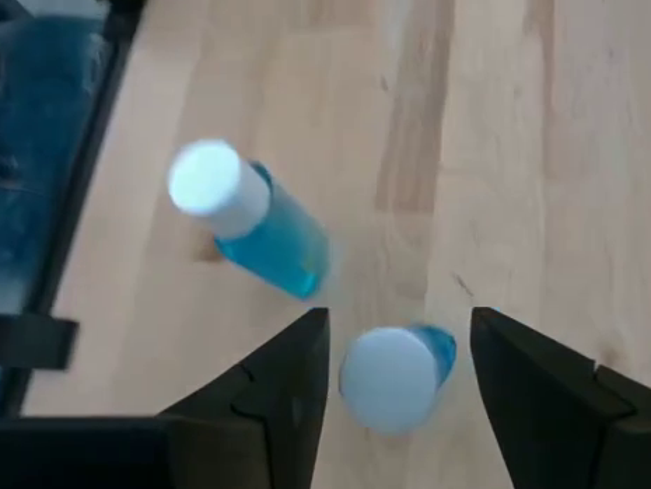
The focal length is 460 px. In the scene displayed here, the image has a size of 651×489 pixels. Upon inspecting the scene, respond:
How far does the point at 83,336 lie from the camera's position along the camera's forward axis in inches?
9.30

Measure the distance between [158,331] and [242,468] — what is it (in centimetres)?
19.1

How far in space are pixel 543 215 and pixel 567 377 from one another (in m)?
0.143

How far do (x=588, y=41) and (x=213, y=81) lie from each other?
0.197m

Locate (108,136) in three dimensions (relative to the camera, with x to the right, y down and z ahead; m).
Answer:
(-0.125, -0.062, 0.270)

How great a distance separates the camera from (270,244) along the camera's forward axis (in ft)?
0.499

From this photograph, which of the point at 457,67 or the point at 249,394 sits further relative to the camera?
the point at 457,67

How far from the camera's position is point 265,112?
9.70 inches

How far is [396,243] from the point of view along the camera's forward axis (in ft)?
0.682

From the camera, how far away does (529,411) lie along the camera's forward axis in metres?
0.075

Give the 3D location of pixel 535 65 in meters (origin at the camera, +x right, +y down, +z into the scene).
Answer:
(0.102, -0.087, 0.213)

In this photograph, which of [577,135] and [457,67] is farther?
[457,67]

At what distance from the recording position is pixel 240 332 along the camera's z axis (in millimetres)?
215

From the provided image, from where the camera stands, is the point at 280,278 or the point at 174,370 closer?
the point at 280,278

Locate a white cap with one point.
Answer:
[394,374]

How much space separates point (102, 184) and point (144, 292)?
0.071 m

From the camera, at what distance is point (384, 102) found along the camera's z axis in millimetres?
229

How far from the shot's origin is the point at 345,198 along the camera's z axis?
8.67 inches
